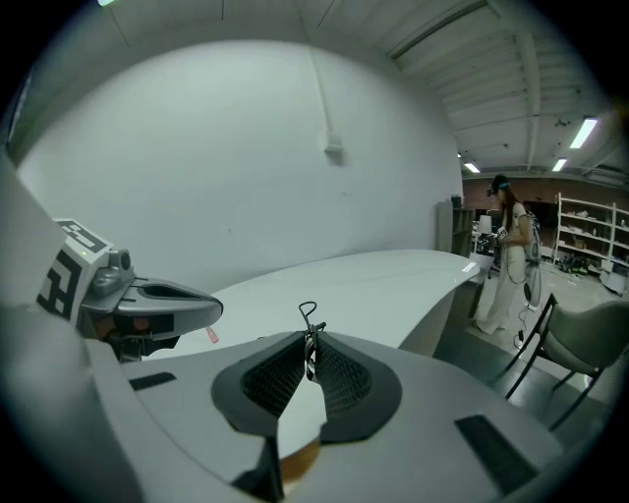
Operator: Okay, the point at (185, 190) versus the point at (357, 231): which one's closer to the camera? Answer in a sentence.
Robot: The point at (185, 190) is closest.
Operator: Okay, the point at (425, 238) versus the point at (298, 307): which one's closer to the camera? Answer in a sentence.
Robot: The point at (298, 307) is closest.
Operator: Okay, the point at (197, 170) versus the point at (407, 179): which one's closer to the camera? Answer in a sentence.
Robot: The point at (197, 170) is closest.
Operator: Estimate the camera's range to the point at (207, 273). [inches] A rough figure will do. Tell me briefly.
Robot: Maybe 22 inches.
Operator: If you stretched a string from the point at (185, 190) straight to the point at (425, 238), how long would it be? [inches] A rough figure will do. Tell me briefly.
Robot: 62 inches
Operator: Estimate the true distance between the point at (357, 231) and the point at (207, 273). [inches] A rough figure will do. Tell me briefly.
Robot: 30 inches
